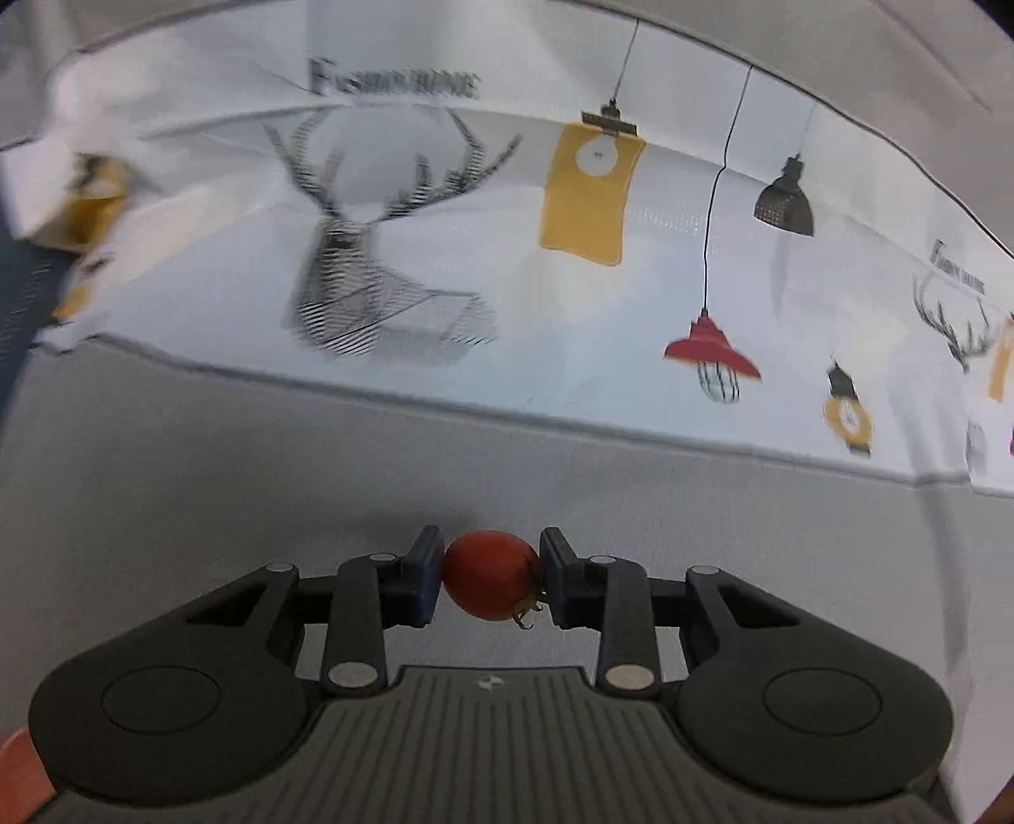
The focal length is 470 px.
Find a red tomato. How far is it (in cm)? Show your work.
Location: (491, 570)
Endpoints: (492, 530), (492, 620)
Apparent span = 620 - 530 = 90 px
True span ≈ 2.7 cm
Distance from the camera = focal length · true span / apparent span = 470 · 2.7 / 90 = 14.1 cm
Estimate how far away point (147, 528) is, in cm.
18.9
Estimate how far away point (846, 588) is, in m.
0.24
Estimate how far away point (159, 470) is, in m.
0.20
